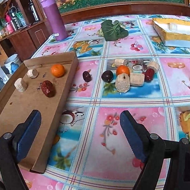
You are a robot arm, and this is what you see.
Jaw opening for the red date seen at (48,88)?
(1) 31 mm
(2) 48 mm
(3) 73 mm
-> (1) 31 mm
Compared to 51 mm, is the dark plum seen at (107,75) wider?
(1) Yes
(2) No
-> (2) No
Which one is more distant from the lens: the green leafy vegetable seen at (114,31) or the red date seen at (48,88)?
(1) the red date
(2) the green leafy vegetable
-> (2) the green leafy vegetable
